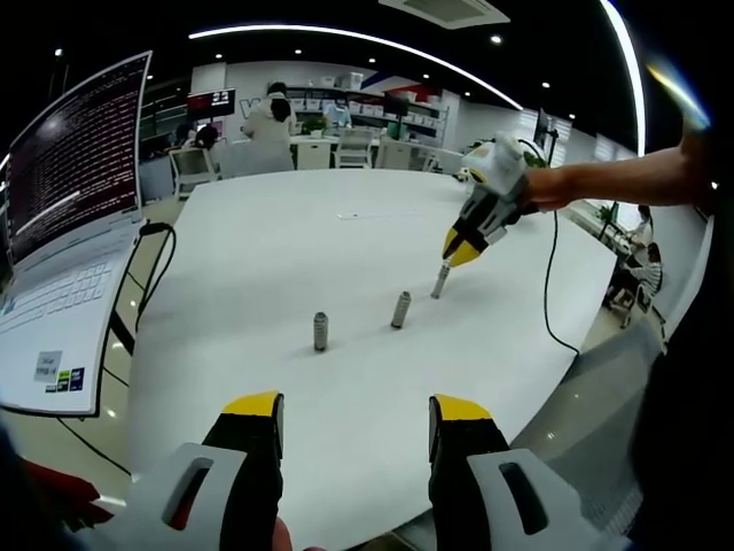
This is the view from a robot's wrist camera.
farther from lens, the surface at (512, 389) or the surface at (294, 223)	The surface at (294, 223).
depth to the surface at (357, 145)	2.8 m.
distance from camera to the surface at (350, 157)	2.8 m.
